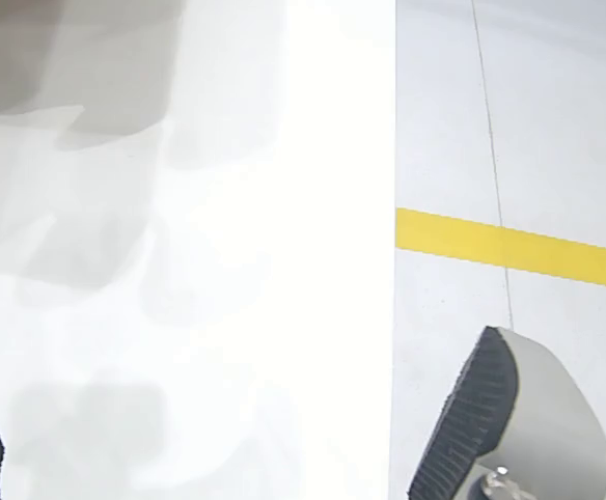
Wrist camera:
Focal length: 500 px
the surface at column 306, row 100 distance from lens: 33 cm
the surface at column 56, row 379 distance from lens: 22 cm
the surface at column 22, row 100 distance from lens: 28 cm
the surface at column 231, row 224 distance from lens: 28 cm
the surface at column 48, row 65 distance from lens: 29 cm
